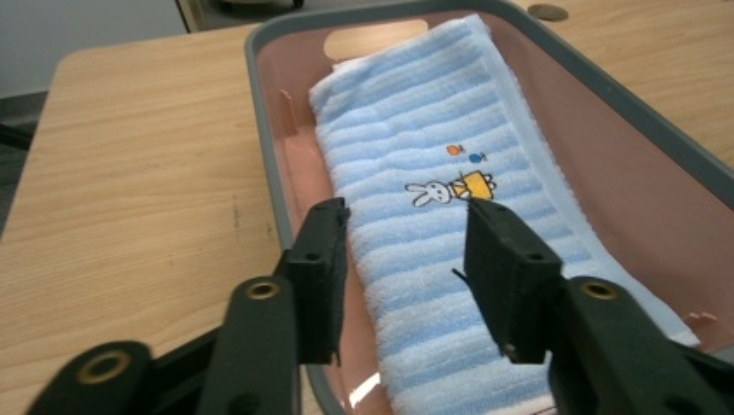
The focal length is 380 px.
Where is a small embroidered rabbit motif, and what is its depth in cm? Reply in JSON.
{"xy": [450, 184], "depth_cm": 24.9}
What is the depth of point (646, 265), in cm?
20.6
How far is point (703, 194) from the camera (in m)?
0.172
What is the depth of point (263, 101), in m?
0.199
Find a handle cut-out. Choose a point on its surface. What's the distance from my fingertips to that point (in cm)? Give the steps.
Where the fingertips would meet: pixel (399, 232), depth ~ 11.4 cm
Handle cut-out: pixel (376, 38), depth ~ 29.6 cm
Forward = object depth - fingertip depth = 29.6 - 11.4 = 18.2 cm
Right of the fingertips ~ -0.2 cm
Down from the fingertips ~ -14.1 cm
Total distance = sqrt(forward**2 + right**2 + down**2) = sqrt(18.2**2 + (-0.2)**2 + (-14.1)**2) = 23.0 cm
